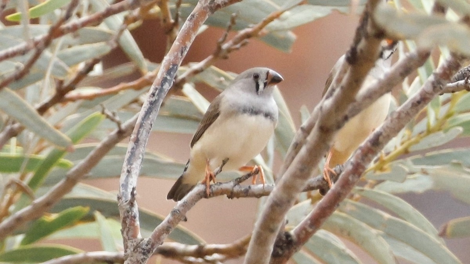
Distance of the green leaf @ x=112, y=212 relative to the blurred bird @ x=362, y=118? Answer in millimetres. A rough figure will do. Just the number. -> 164
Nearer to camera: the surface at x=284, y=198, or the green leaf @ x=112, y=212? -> surface at x=284, y=198
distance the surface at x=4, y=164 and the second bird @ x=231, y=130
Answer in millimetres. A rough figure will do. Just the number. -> 132
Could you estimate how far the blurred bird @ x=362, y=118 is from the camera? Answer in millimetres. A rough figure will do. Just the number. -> 493
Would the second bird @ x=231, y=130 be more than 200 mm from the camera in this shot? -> yes
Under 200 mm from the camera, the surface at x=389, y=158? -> no
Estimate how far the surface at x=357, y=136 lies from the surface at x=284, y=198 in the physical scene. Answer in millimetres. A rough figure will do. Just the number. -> 207
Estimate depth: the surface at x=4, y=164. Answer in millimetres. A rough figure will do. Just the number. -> 439
